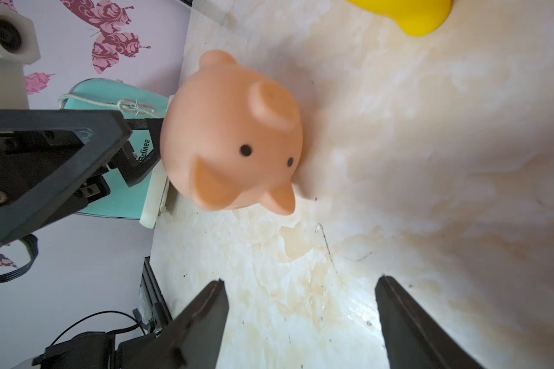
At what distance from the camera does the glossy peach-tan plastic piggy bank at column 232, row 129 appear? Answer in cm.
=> 13.4 centimeters.
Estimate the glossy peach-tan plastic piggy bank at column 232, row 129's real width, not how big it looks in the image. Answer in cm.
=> 9.7 centimeters.
